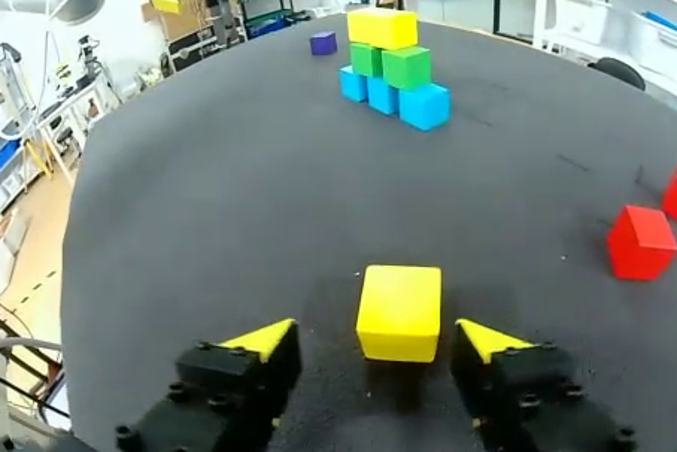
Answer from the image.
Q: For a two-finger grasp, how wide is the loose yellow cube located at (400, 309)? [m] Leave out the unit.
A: 0.029
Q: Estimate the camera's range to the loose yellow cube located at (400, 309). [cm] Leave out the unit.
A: 10.7
